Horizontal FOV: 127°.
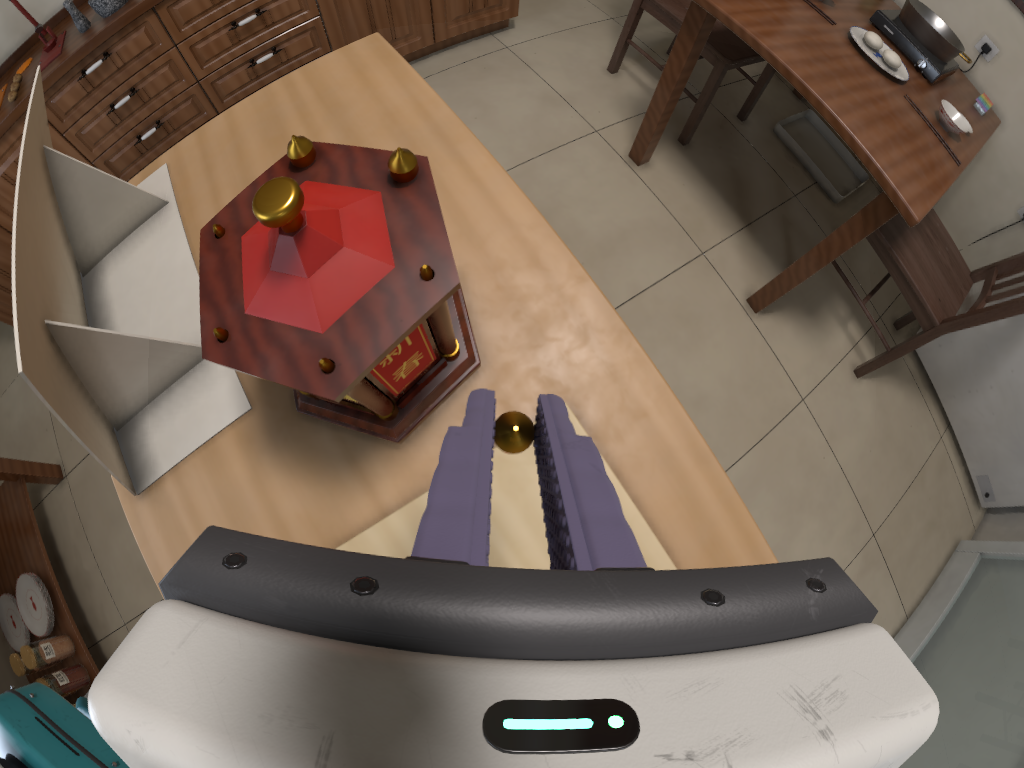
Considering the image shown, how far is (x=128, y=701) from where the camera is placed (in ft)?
0.110

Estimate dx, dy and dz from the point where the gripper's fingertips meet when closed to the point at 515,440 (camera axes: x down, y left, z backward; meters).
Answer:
(0.009, 0.000, 0.011)

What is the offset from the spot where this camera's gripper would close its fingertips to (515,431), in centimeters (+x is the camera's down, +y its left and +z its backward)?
(0.5, 0.0, 1.6)

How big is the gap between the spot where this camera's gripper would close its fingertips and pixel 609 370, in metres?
0.264

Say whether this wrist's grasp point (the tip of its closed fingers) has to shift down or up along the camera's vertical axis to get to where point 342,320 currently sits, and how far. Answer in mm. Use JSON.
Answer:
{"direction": "up", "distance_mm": 51}

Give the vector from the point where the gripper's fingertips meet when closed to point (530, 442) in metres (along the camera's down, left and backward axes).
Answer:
(0.011, -0.007, 0.005)

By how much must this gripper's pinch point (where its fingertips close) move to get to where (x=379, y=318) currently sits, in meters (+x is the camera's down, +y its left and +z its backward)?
(-0.052, 0.077, -0.047)

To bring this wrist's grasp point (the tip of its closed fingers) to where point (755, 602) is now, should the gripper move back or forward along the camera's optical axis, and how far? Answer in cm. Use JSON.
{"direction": "back", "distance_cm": 14.1}

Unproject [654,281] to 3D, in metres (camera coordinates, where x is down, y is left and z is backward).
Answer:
(-0.324, -0.450, -1.393)

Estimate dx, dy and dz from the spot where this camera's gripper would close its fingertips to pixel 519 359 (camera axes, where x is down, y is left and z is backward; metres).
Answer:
(-0.039, -0.006, -0.243)

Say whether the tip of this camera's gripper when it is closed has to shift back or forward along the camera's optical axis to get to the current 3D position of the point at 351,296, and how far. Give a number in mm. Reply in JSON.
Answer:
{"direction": "forward", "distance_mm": 47}

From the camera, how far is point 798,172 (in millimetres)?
1550

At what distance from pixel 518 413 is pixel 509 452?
18 mm

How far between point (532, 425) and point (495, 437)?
17 mm

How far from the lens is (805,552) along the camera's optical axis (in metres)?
1.235

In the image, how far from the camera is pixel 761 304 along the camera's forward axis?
133.6 cm

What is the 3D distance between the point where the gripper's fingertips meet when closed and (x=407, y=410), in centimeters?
22.5

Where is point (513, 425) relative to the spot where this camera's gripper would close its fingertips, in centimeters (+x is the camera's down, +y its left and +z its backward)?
(0.3, 0.1, 1.4)

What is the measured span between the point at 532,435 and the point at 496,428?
0.016 meters

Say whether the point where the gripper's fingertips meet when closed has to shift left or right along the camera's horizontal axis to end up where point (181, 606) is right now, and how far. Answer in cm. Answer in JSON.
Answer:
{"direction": "left", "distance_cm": 5.2}
